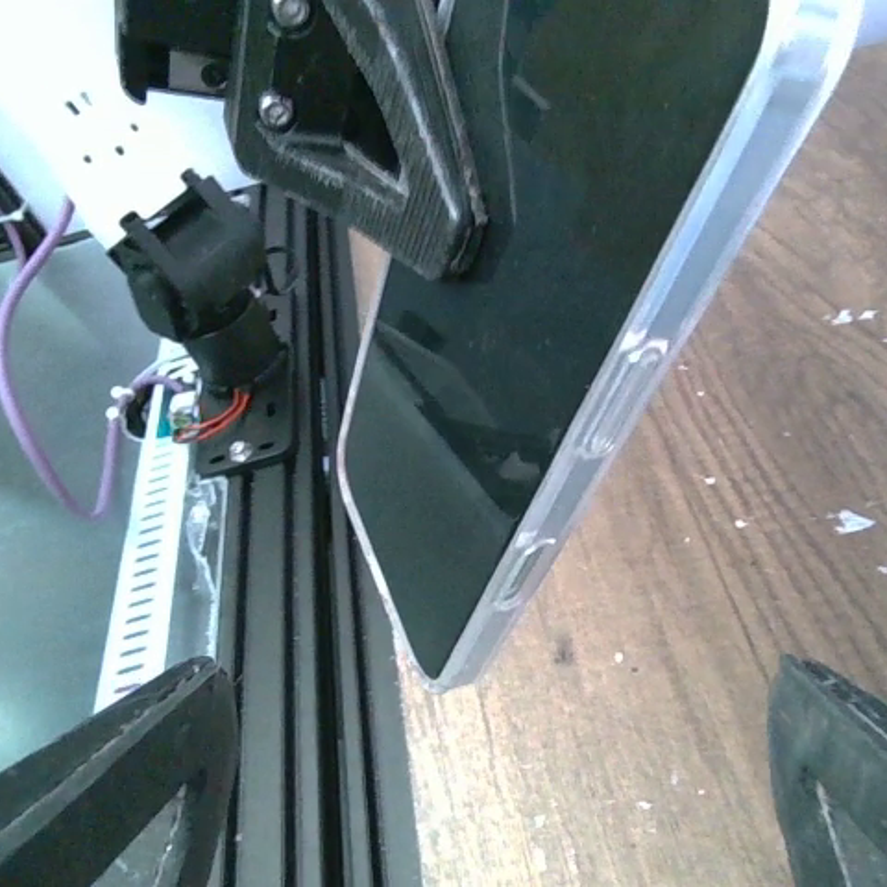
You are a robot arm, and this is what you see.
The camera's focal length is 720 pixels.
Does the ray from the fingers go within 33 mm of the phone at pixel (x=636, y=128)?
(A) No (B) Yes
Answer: A
